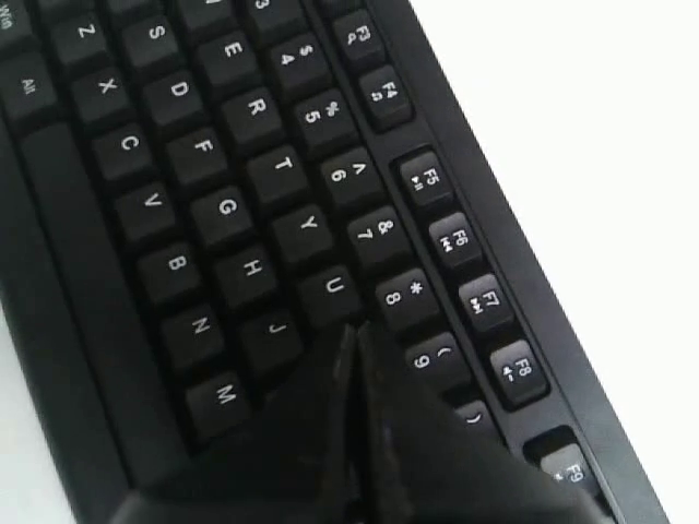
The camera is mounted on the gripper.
Could you estimate how far pixel (397, 35) is from the camera? Reply in plain English.
The camera sees pixel (397, 35) at a depth of 0.159 m.
Report the depth value at pixel (440, 308). Reply in plain English.
By my estimate, pixel (440, 308) is 0.143 m from the camera.
Next, the distance between pixel (39, 166) and pixel (486, 247). Reply in plain English.
A string stretched from pixel (39, 166) to pixel (486, 247) would measure 0.127 m.
distance from camera to pixel (650, 396)? Reply in plain English.
From the viewpoint of this photo, pixel (650, 396) is 0.155 m away.
